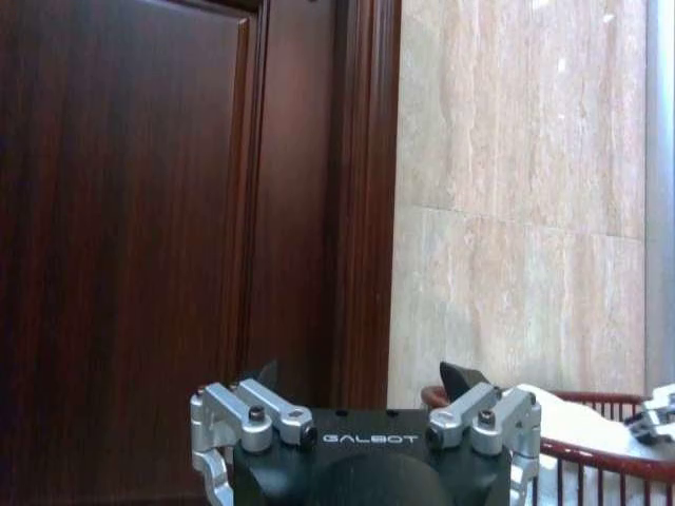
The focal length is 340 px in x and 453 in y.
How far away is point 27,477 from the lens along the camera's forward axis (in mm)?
462

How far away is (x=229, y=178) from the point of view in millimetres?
538

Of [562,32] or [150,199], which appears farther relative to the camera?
[562,32]

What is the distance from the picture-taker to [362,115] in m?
0.479

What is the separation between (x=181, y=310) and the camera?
51.5cm

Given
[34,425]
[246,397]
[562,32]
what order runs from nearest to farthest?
[246,397]
[34,425]
[562,32]

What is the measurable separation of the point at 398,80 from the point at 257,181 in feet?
0.797

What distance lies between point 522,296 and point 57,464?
2.307ft

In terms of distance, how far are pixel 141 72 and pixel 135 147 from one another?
8.6 centimetres

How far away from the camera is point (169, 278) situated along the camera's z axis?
20.20 inches

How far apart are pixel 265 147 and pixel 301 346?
0.247m

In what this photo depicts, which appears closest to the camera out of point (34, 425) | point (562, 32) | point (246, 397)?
point (246, 397)

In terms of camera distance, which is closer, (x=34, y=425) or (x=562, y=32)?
(x=34, y=425)

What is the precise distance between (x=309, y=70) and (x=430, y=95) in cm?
20.3

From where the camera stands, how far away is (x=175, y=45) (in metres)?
0.528

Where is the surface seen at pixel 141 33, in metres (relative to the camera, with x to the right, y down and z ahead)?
(-0.308, -0.249, 0.518)

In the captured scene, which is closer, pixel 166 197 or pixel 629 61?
pixel 166 197

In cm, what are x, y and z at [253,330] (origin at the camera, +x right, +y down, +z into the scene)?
(-14.2, 9.2, 53.5)

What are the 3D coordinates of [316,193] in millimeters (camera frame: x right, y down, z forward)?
(-45, -73, 564)

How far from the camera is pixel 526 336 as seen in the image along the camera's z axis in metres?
0.536

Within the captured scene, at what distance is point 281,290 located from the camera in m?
0.546

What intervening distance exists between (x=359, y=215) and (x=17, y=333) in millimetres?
485

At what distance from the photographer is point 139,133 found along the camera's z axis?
1.678ft
